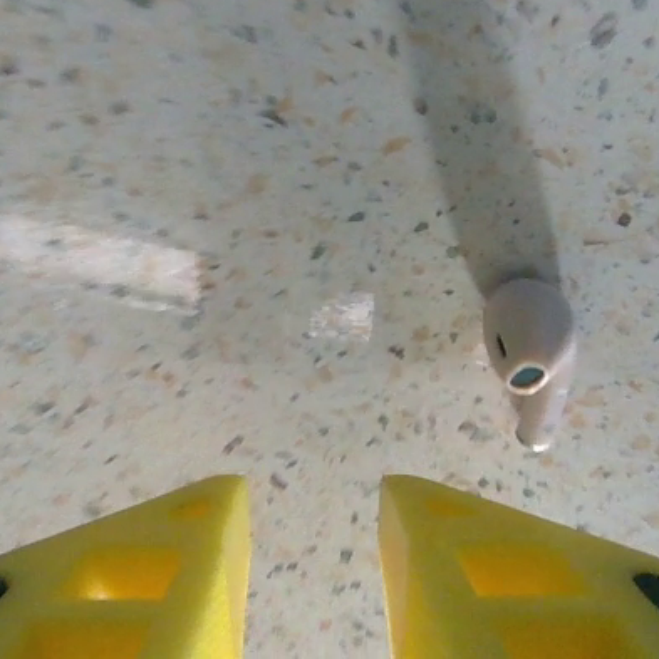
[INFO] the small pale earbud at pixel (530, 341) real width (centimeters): 1.2
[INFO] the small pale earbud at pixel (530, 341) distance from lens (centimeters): 9.2
